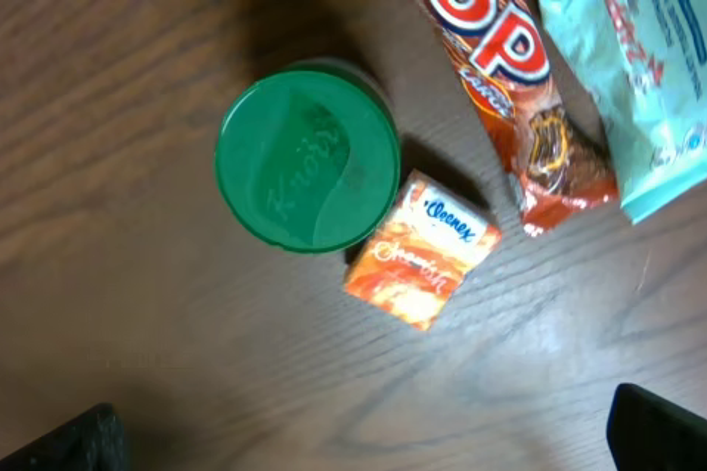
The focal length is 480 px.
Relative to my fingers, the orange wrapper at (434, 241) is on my right.
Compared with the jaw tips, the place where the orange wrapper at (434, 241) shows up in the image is higher.
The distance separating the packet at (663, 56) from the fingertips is 19.1 centimetres.
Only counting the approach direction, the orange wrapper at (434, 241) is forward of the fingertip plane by 14.3 centimetres.
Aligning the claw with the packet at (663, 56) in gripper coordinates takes 12.0 centimetres right and 6.8 centimetres up.
